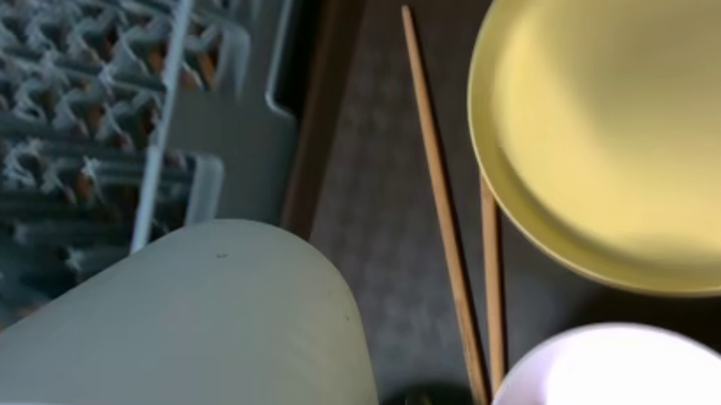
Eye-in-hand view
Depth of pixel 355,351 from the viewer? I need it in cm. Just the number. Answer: 11.2
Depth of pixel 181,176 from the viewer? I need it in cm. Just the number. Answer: 30.2
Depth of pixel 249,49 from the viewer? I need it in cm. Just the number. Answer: 31.6
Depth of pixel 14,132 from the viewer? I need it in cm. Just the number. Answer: 47.2
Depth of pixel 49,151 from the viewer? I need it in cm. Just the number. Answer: 44.8
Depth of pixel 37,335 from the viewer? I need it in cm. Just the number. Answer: 8.1
